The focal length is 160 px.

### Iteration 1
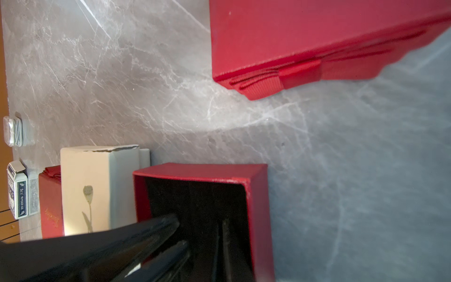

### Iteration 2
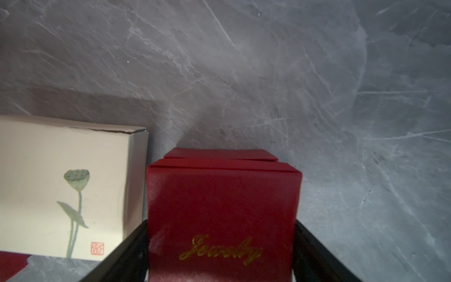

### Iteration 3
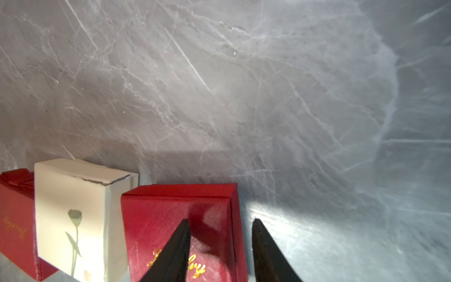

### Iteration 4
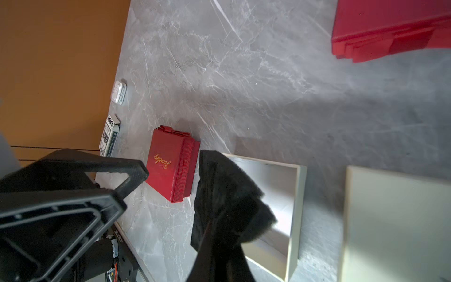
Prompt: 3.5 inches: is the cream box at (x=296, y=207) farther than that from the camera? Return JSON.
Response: {"value": true}

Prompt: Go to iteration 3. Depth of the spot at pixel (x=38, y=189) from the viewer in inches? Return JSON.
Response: {"value_in": 5.6}

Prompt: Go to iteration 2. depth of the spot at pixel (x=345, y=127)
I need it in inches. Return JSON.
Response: {"value_in": 5.6}

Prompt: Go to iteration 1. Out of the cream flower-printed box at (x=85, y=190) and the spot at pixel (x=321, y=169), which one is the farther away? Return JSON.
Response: {"value": "cream flower-printed box at (x=85, y=190)"}

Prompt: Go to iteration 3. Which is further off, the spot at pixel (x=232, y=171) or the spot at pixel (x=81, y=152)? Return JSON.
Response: {"value": "spot at pixel (x=81, y=152)"}

